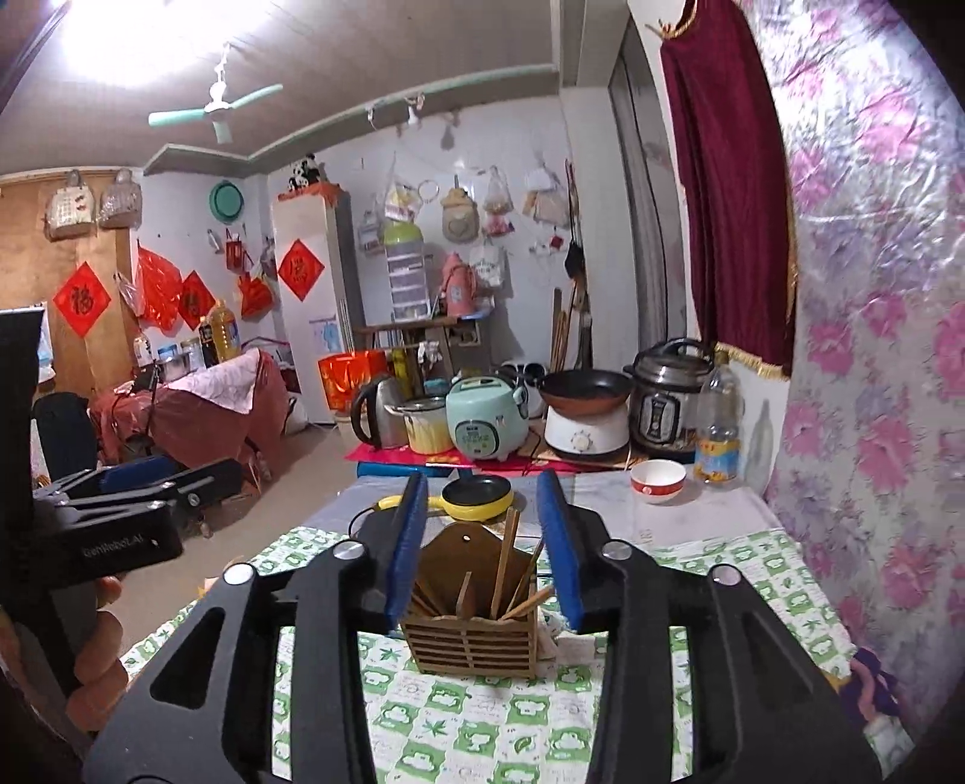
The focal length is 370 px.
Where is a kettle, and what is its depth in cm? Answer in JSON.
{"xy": [386, 431], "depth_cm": 114.0}
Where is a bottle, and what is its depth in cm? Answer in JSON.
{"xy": [718, 404], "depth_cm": 67.4}
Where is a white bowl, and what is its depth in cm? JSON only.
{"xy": [658, 480], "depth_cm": 67.5}
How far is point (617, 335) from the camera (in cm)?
219.6
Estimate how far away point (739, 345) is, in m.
0.78
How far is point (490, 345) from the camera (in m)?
2.50
